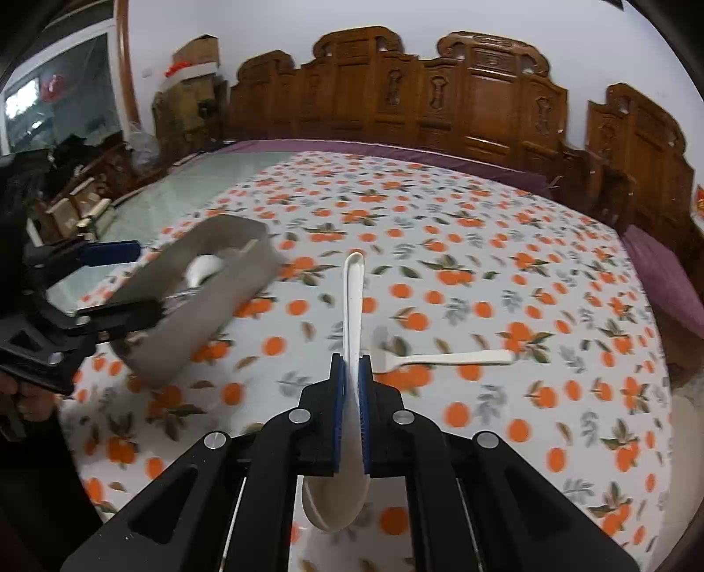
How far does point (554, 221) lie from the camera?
1.273 feet

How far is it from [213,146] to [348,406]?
2.03 meters

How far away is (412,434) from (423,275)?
23.9 cm

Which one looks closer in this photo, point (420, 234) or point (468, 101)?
point (420, 234)

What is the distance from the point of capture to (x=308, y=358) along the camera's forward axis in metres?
0.22

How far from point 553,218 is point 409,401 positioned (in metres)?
0.46

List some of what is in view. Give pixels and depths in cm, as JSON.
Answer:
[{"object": "white spoon", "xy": [354, 299], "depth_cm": 16.2}]

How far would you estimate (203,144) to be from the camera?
4.923 ft

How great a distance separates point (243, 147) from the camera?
4.549 feet

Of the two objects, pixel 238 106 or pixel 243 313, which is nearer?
pixel 243 313

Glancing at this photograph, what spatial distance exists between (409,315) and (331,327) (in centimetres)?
7.4

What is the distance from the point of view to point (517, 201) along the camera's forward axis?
43.8 centimetres

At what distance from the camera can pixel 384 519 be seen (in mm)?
129

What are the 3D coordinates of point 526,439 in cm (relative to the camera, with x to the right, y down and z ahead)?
(13.6, 10.9, 15.4)

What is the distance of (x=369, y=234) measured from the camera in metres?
0.35

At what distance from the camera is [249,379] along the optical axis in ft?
0.69

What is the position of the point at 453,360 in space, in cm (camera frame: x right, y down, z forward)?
(8.7, 5.4, 21.4)

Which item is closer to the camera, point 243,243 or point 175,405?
point 175,405
